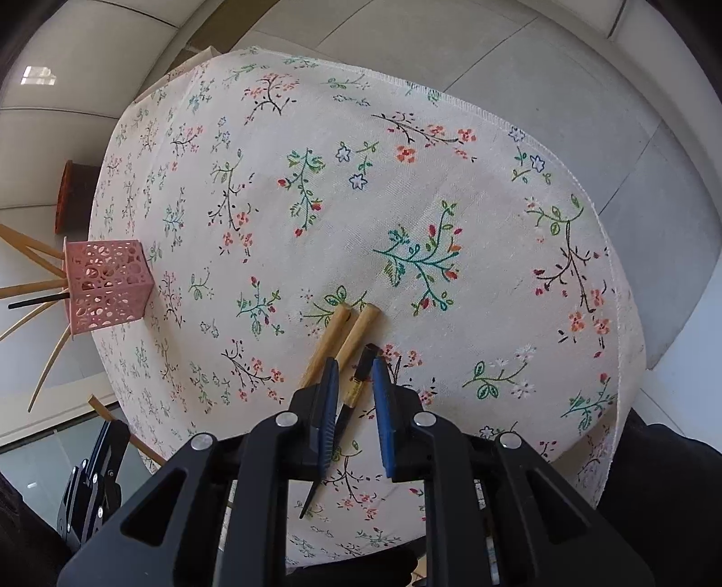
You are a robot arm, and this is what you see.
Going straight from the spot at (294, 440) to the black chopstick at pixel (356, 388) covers 0.088 metres.
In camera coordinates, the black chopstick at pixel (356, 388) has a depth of 0.156 metres.
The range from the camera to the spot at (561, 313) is 0.108 metres.
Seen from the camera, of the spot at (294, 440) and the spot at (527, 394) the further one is the spot at (527, 394).
